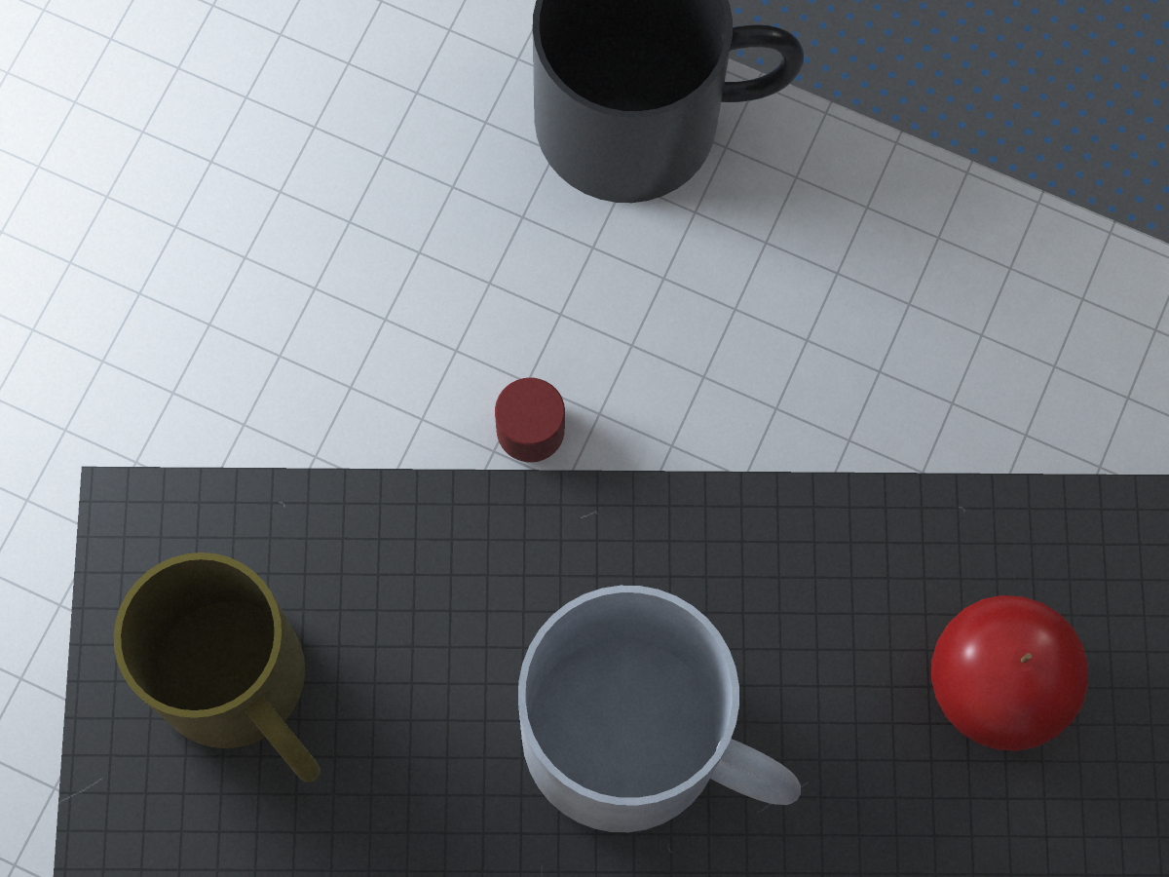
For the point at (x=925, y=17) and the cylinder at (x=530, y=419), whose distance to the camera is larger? point at (x=925, y=17)
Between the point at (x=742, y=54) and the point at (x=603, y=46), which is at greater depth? point at (x=742, y=54)
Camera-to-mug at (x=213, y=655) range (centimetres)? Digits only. 100.5
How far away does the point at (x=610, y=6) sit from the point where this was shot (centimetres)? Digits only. 106.0
